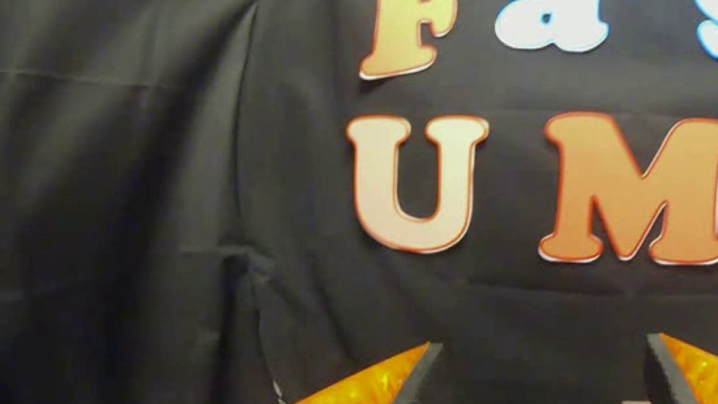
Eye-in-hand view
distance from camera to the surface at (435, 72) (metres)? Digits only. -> 0.879
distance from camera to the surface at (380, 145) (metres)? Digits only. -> 0.944
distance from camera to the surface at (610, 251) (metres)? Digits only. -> 0.697
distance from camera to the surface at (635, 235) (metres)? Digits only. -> 0.666
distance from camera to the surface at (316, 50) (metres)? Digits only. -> 1.034
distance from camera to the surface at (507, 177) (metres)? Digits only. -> 0.796
